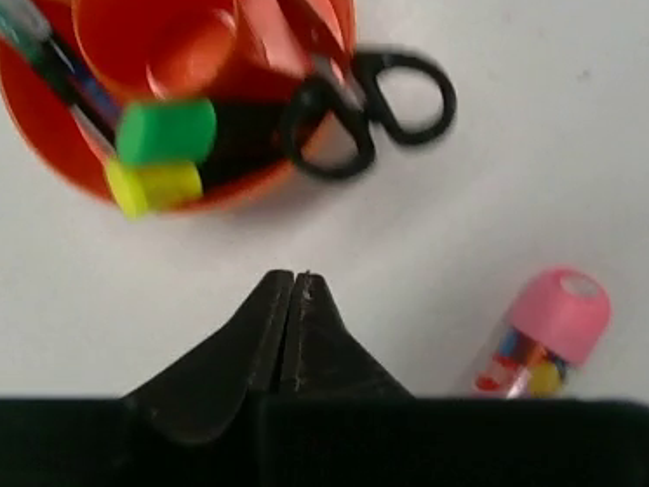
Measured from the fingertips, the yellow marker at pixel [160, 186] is fourteen centimetres away.
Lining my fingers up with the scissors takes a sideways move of two centimetres right.
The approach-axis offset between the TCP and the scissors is thirteen centimetres.
